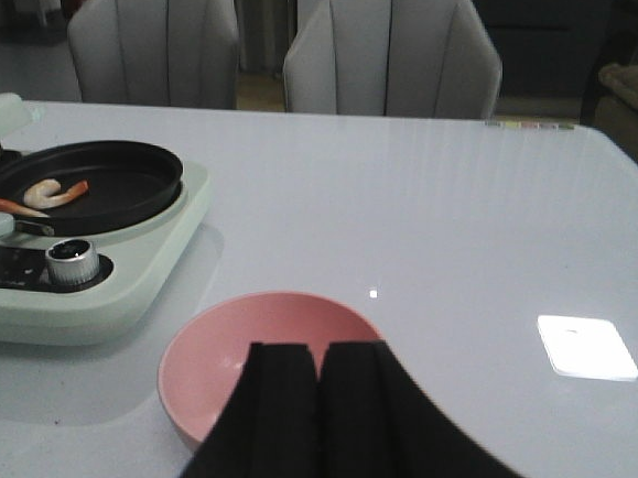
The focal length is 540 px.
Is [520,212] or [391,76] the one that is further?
[391,76]

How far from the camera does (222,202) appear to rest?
2.074 feet

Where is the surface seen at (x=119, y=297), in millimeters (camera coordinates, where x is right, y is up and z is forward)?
(-137, -41, 372)

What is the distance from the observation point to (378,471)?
0.080 meters

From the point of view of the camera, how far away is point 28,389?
1.228ft

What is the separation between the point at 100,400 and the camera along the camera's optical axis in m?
0.368

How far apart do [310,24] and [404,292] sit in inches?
36.26

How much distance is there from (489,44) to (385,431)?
48.64 inches

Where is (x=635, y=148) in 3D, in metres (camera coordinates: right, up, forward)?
(0.787, 0.226, 1.378)

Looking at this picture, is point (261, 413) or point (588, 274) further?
point (588, 274)

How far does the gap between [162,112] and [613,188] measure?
2.259 ft

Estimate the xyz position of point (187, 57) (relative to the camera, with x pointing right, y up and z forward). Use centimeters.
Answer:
(-37.8, 52.3, 156.3)

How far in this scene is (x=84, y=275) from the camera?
37.9 centimetres

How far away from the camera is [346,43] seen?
4.180 feet

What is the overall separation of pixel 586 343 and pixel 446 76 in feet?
3.082

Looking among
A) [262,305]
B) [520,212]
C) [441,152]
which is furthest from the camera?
[441,152]

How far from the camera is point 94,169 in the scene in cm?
55.8

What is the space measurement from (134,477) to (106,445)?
1.30 inches

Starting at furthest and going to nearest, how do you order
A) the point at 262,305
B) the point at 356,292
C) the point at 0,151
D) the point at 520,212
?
the point at 520,212 > the point at 0,151 > the point at 356,292 > the point at 262,305

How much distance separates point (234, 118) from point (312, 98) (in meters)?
0.397

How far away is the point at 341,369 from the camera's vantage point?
0.343 feet

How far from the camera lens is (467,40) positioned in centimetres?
120.2

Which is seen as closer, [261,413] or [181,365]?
[261,413]
